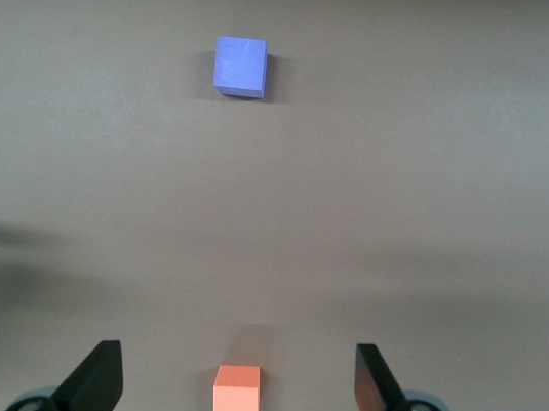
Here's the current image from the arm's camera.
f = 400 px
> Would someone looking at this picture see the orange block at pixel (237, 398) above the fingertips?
No
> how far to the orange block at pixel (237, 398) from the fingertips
16.6 in
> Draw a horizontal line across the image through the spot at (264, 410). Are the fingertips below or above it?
Above
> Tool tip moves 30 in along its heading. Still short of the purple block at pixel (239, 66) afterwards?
No
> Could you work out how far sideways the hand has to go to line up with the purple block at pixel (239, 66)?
0.8 in to the left
